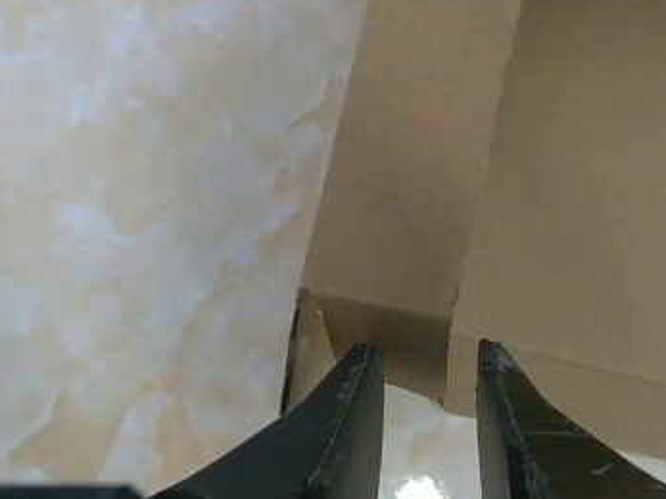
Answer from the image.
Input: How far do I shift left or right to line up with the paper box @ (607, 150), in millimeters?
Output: 68 millimeters right
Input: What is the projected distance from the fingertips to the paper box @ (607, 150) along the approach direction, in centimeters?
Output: 13.7 centimeters
